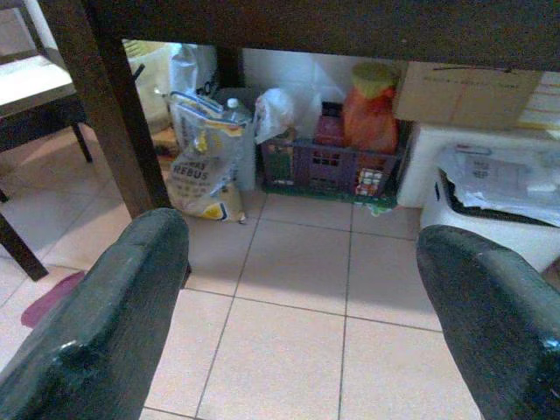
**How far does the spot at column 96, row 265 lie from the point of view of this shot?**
7.1 centimeters

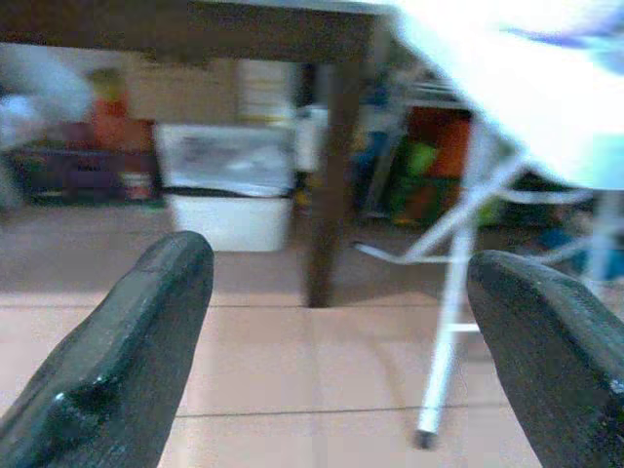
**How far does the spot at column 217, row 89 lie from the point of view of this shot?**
107.7 centimeters

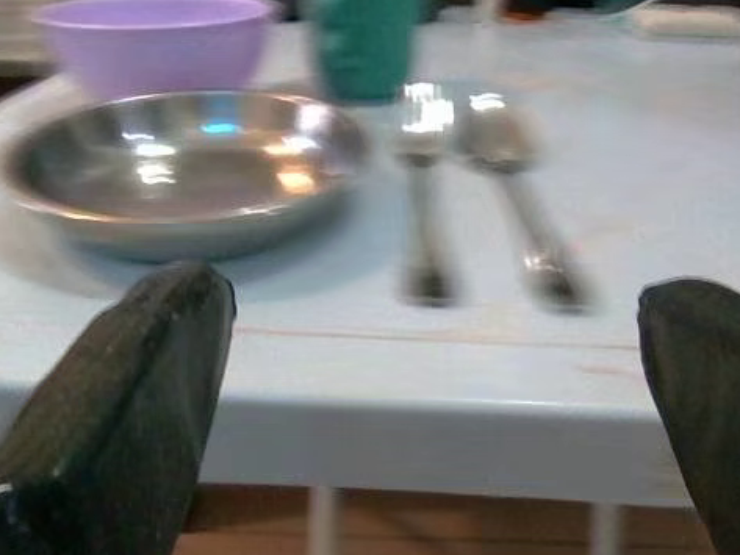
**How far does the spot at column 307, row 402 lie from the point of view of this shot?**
18.4 centimeters

